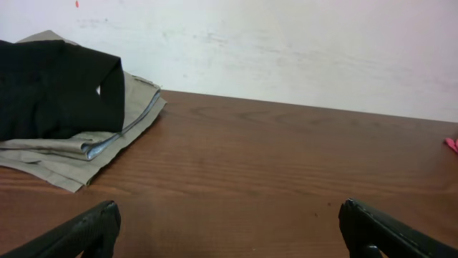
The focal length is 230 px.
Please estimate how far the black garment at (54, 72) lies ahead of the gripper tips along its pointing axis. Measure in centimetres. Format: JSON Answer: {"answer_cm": 26.2}
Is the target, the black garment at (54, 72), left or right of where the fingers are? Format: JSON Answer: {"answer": "left"}
